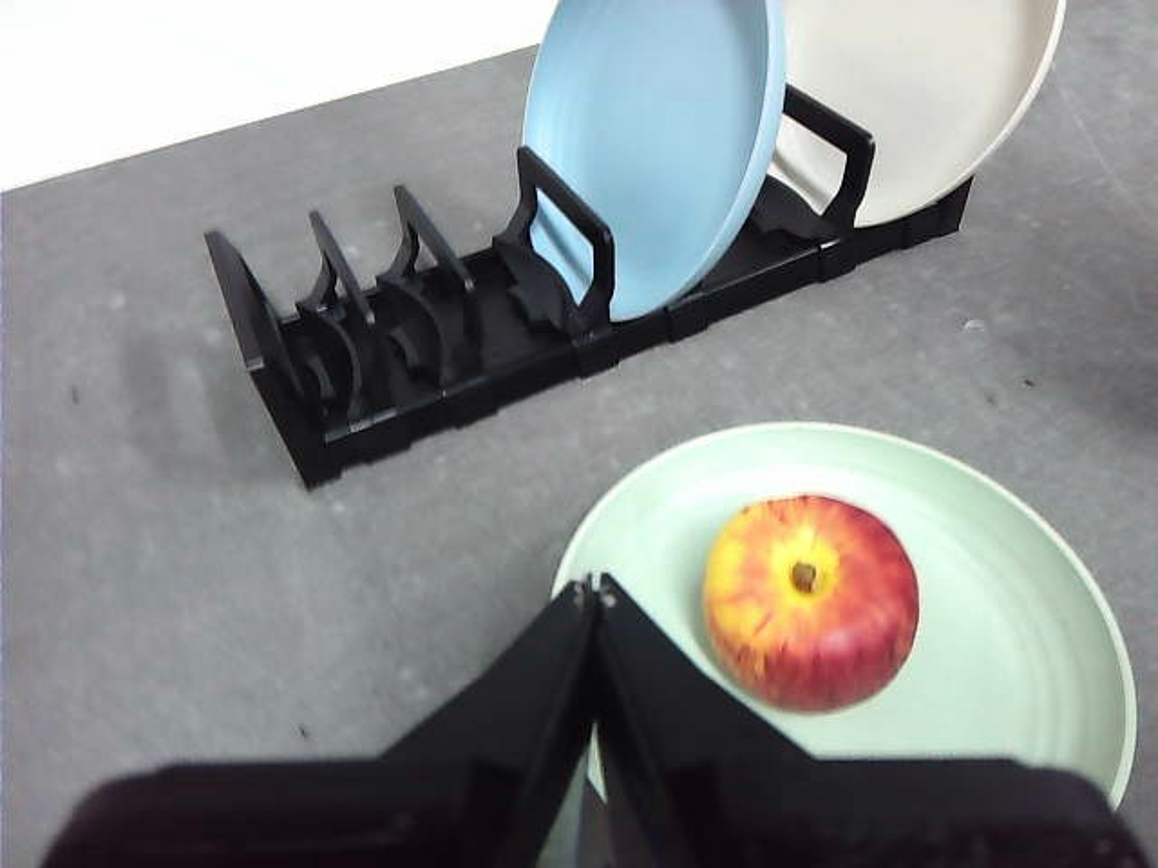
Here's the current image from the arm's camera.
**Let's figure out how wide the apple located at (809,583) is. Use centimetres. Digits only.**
6.9

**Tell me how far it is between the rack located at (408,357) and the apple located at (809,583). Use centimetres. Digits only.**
24.7

